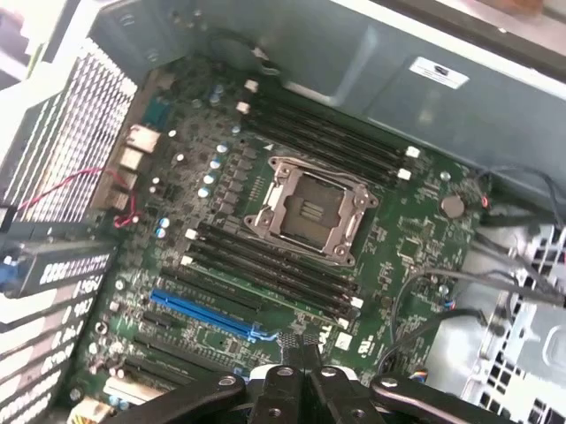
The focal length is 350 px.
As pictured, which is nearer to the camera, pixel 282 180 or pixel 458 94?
pixel 458 94

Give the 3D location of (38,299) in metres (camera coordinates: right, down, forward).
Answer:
(-0.151, 0.052, 0.213)

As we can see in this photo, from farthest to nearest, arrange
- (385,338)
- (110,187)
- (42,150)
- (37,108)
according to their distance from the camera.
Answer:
(385,338) > (110,187) > (42,150) > (37,108)

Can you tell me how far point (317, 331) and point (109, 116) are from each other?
0.778 ft

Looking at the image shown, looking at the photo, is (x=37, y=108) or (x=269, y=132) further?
(x=269, y=132)

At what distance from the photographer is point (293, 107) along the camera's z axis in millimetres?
304

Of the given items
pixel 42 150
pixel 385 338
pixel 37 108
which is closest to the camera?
pixel 37 108

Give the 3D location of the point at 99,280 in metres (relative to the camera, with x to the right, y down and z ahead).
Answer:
(-0.153, 0.054, 0.290)

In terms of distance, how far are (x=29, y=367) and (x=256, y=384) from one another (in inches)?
8.73

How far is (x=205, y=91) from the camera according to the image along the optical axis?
307 millimetres

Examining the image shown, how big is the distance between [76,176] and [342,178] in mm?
206

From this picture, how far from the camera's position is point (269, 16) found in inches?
8.29

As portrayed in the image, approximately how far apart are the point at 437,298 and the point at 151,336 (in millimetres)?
251

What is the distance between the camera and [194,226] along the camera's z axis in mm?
284

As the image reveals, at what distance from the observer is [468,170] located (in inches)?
12.27

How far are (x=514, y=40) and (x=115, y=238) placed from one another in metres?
0.306

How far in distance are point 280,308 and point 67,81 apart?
224 mm

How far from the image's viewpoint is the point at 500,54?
0.162 metres

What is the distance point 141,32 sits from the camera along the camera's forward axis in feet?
0.688

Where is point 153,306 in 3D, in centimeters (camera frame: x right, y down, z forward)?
(-11.1, 7.8, 30.0)

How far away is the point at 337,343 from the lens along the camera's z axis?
0.302 m

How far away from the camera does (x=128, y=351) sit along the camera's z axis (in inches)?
11.72

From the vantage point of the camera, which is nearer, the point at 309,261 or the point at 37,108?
the point at 37,108
